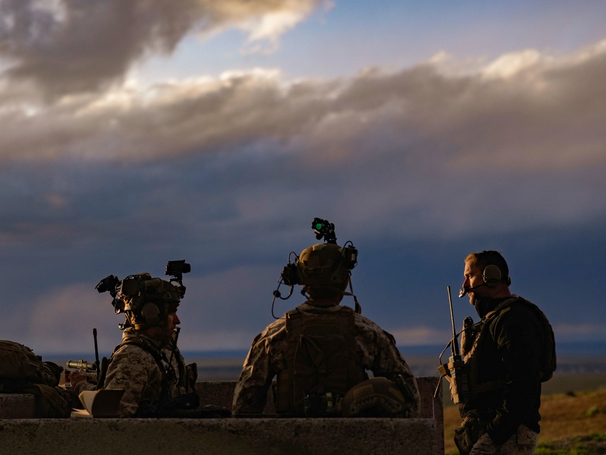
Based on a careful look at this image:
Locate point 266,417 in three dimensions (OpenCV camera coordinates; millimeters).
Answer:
(-272, 1406, 6608)

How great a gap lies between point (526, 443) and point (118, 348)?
13.3 ft

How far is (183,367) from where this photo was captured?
8793 millimetres

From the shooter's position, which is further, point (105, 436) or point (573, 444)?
point (573, 444)

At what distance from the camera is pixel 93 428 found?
6.53 meters

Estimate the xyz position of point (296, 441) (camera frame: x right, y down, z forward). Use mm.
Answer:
(-49, 1523, 6383)

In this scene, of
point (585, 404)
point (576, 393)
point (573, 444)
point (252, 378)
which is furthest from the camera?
point (576, 393)

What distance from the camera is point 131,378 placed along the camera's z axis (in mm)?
8026

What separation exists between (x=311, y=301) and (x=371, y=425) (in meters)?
1.72

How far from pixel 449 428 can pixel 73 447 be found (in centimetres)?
3338

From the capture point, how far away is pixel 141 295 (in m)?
8.78

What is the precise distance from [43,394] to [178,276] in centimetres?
186

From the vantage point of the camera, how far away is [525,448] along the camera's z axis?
8828 millimetres

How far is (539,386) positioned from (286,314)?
2.93m

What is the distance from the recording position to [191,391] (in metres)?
9.14

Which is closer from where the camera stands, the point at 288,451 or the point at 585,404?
the point at 288,451

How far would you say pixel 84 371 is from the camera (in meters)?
10.5

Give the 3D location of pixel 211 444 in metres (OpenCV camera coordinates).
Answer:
(-0.66, 1.56, 6.45)

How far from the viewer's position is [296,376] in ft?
24.3

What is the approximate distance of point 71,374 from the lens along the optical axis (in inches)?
393

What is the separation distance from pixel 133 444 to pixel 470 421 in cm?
400

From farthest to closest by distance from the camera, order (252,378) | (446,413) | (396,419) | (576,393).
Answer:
1. (446,413)
2. (576,393)
3. (252,378)
4. (396,419)

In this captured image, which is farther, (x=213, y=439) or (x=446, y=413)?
(x=446, y=413)
